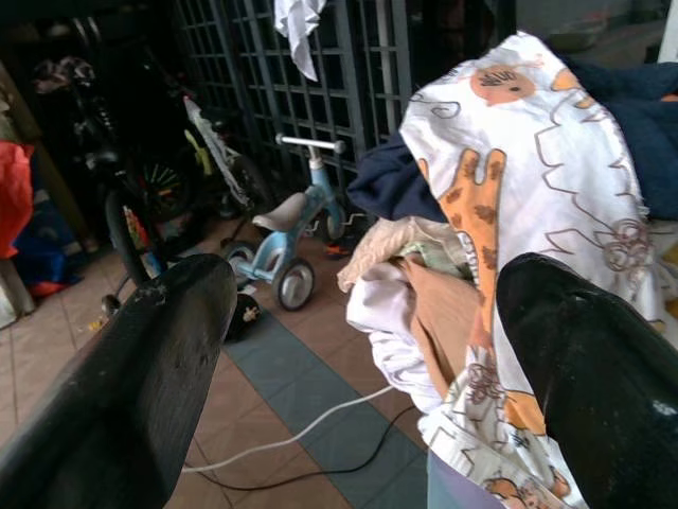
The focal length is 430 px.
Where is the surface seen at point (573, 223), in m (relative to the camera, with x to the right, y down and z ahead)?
(0.138, -0.017, 0.261)

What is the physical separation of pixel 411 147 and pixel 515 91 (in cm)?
8.8

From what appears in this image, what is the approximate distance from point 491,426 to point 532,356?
22.0cm

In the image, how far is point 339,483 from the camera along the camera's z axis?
0.901 meters

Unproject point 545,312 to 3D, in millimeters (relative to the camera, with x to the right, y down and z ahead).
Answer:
(38, 12, 83)

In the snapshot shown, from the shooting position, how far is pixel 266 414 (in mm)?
1049

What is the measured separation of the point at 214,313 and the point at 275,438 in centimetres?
100.8

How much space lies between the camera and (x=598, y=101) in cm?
31.3

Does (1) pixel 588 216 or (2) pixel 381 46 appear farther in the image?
(2) pixel 381 46

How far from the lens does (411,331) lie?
1.259ft

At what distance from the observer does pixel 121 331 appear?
0.065m

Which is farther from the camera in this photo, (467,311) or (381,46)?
(381,46)

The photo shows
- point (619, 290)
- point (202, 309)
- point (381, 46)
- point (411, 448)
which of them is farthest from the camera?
point (381, 46)

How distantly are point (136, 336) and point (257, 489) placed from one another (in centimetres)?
99.9

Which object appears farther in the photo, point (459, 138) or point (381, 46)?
point (381, 46)

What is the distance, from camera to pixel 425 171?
13.49 inches

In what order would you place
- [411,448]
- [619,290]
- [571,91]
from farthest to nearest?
[411,448]
[571,91]
[619,290]

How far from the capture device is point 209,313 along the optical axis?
0.279 ft

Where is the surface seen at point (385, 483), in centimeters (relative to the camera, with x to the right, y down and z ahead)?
(8.2, 47.9, 89.0)

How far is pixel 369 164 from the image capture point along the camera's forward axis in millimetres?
412

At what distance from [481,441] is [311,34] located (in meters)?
1.381

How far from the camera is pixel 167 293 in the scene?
0.241 ft
